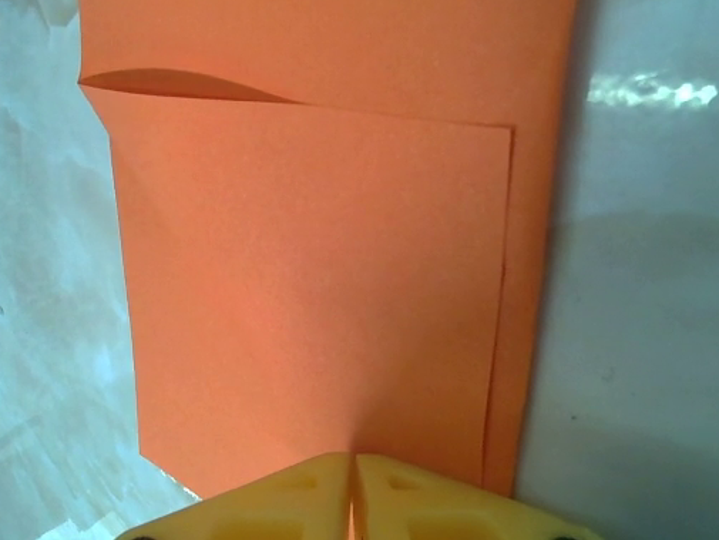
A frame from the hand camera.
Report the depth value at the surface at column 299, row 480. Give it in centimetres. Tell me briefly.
The z-distance from the camera to the surface at column 299, row 480 is 7.9cm.
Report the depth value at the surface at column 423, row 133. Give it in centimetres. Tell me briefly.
The z-distance from the camera to the surface at column 423, row 133 is 6.6cm.
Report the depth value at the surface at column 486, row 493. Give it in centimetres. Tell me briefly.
The z-distance from the camera to the surface at column 486, row 493 is 7.4cm.
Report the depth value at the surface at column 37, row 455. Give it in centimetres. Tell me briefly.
The z-distance from the camera to the surface at column 37, row 455 is 19.9cm.
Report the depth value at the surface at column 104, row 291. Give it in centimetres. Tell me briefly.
The z-distance from the camera to the surface at column 104, row 291 is 13.3cm.
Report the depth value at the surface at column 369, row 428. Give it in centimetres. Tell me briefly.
The z-distance from the camera to the surface at column 369, row 428 is 8.5cm.
